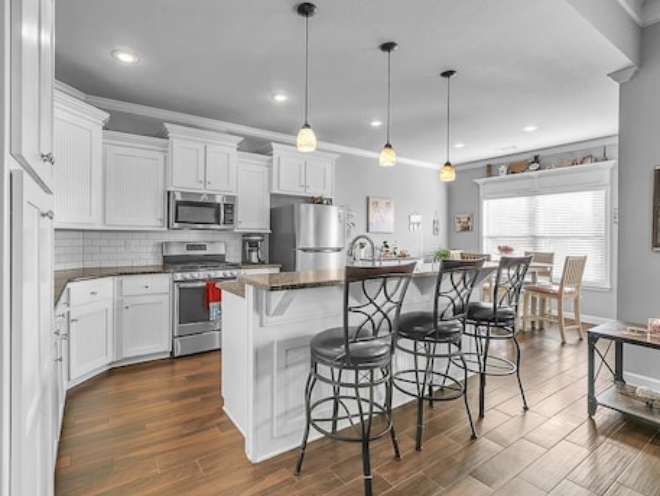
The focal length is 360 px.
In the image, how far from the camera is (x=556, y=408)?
9.14 feet

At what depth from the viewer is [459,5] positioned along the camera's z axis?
231cm

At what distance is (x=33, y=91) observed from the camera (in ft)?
2.70

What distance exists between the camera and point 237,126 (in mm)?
4592

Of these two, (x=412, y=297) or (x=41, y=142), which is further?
(x=412, y=297)

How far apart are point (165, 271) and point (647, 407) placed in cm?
395

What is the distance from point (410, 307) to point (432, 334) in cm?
45

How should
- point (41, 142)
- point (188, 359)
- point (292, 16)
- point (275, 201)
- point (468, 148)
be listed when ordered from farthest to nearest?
point (468, 148), point (275, 201), point (188, 359), point (292, 16), point (41, 142)

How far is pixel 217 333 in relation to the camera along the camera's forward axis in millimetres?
3798

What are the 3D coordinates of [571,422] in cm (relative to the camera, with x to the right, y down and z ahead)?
(157, 115, 258)

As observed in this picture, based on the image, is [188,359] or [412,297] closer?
[412,297]

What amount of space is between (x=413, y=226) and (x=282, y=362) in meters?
5.30

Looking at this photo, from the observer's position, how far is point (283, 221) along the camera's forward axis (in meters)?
4.64

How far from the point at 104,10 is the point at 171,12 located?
426mm

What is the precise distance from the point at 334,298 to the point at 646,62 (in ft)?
10.4

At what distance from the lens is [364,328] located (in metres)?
2.35

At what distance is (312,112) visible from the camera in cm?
418

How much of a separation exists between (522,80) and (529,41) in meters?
0.77

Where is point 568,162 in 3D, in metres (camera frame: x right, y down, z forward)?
(3.62, -1.32, 5.85)

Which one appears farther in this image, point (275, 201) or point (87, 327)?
point (275, 201)

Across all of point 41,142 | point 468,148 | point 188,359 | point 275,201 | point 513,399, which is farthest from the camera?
point 468,148

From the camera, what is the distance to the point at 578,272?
4948 millimetres

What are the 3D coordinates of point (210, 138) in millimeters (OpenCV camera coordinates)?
(-1378, -1251, 3983)
